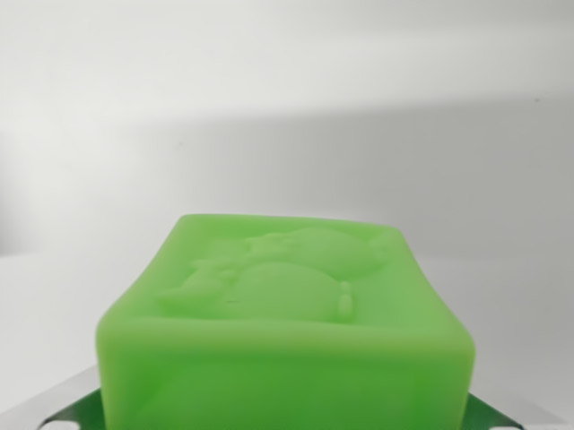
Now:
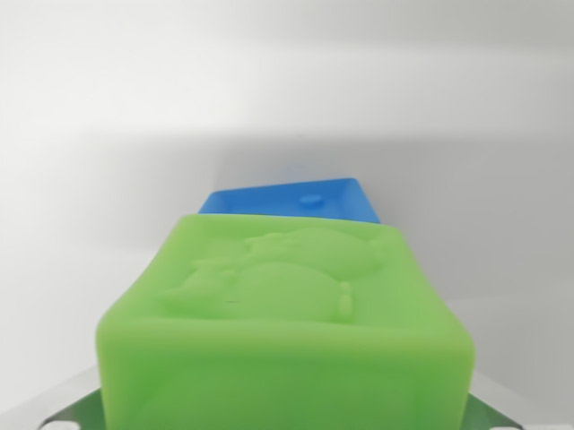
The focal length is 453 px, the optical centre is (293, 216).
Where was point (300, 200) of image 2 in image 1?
out of view
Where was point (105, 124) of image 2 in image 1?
out of view
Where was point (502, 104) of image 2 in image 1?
[15, 73]
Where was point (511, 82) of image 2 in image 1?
[16, 54]
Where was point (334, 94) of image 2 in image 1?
out of view
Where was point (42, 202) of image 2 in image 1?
out of view
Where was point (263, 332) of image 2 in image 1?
moved
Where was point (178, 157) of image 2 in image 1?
out of view
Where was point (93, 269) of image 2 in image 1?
out of view
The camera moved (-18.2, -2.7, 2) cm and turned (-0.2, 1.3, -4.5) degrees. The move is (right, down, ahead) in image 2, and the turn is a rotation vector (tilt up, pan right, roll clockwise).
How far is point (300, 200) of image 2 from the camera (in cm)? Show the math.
Same point in image 1: out of view, so can't triangulate
Depth ≈ 15.1 cm
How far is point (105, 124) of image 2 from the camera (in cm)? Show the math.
Same point in image 1: out of view, so can't triangulate
Depth ≈ 16.1 cm
